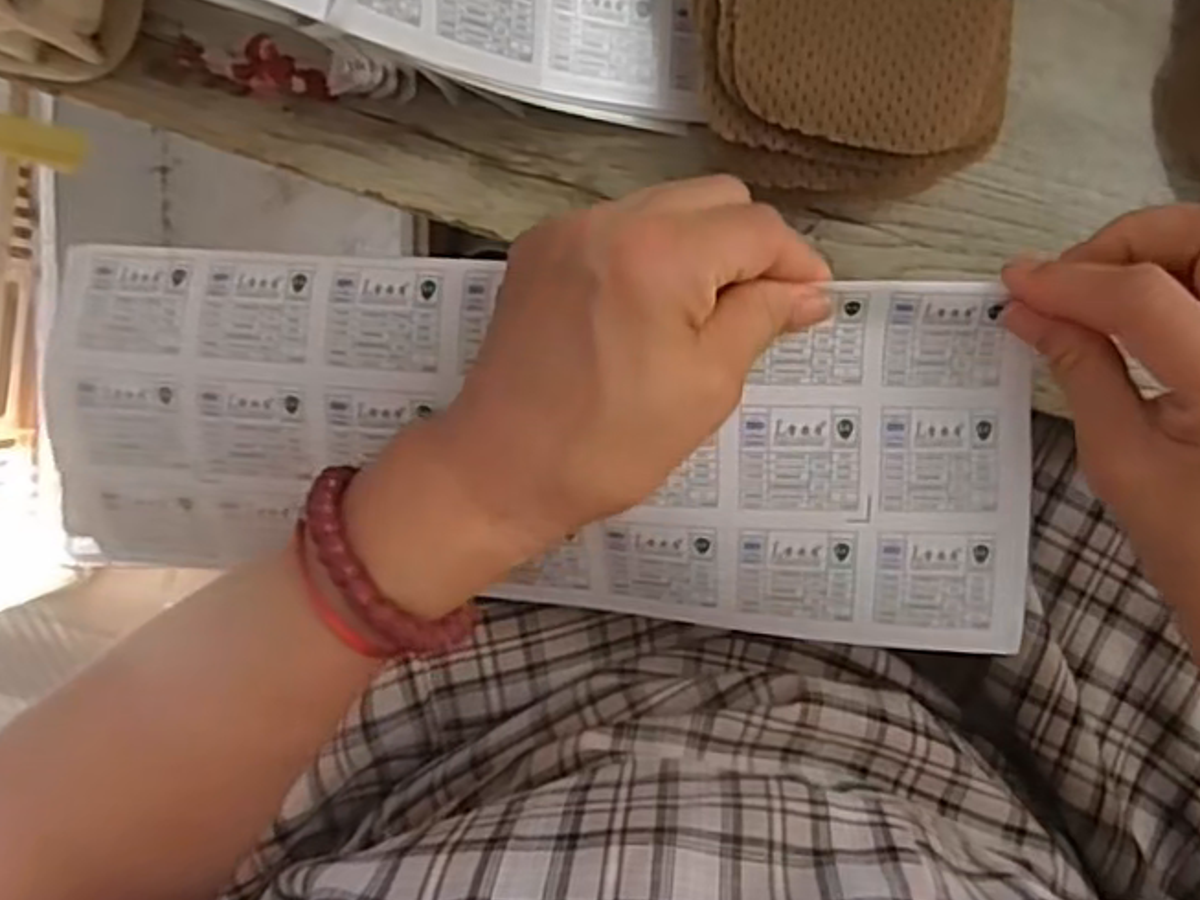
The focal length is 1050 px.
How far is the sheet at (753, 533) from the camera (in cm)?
34.5
